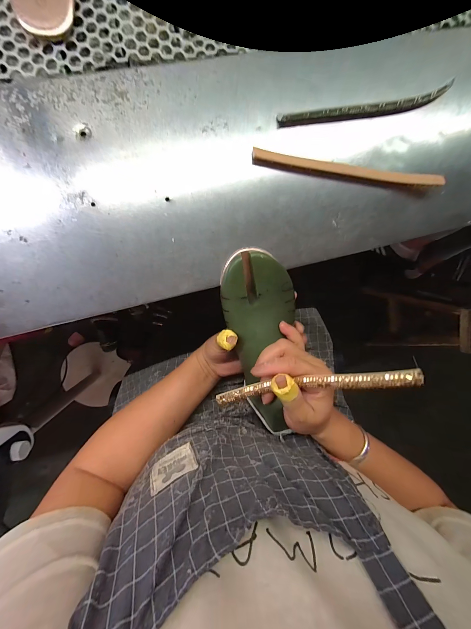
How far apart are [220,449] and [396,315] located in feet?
3.316

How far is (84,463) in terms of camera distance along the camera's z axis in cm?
27.6

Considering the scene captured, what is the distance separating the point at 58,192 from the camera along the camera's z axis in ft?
0.803

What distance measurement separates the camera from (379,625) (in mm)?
146

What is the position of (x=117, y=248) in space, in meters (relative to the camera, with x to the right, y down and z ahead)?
(-0.130, -0.073, 0.259)

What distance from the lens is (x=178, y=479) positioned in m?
0.216

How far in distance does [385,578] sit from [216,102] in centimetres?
44.3

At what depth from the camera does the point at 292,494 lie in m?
0.208

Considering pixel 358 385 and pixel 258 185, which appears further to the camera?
pixel 258 185

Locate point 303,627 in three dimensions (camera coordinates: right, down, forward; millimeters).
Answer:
(41, 189, 143)

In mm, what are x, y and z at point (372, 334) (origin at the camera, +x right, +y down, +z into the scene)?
(623, 90, 1075)

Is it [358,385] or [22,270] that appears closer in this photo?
[358,385]

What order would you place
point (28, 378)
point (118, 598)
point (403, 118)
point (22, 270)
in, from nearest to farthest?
point (118, 598)
point (22, 270)
point (403, 118)
point (28, 378)

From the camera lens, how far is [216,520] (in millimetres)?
180

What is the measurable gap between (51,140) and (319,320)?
1.385 ft

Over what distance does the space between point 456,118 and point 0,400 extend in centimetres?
149.0

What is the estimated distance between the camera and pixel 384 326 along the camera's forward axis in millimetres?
1033

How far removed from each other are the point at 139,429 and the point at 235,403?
140 mm

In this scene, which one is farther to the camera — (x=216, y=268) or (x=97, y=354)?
(x=97, y=354)

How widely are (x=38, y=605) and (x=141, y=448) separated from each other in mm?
148

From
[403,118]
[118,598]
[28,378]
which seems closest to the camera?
[118,598]

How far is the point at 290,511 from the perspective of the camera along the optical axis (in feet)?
0.627

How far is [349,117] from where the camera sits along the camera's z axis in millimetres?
273
